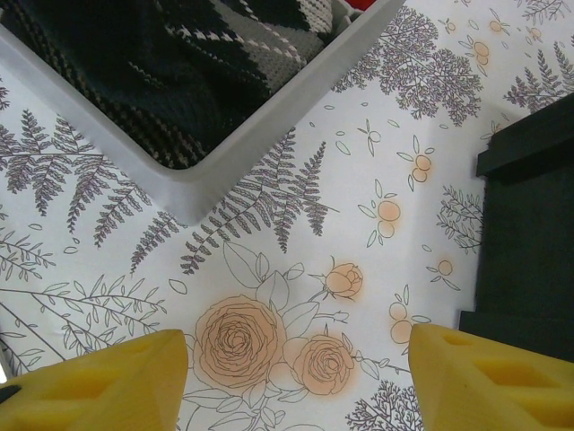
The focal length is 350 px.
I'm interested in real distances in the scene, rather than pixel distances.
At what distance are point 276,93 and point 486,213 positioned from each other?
0.155 metres

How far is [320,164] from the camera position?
0.590 ft

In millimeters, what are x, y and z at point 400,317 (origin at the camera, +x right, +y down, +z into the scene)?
(55, 50, 174)

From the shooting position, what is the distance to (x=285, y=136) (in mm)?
178

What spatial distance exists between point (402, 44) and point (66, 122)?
186 millimetres

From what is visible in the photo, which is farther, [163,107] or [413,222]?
[413,222]

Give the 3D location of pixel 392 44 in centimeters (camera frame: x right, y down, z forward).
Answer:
(6.1, -10.2, 20.7)

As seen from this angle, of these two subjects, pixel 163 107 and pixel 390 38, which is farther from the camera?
pixel 390 38

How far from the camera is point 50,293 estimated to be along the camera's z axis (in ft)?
0.458

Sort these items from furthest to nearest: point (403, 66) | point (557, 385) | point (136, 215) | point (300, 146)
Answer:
point (403, 66)
point (300, 146)
point (136, 215)
point (557, 385)

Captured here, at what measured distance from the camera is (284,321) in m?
0.160

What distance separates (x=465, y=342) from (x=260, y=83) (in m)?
0.080

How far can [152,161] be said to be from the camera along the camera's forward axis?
8.2 cm

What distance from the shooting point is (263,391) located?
0.152 metres

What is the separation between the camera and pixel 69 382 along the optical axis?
7.0cm

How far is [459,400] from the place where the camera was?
0.218ft

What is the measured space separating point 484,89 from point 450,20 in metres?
0.050
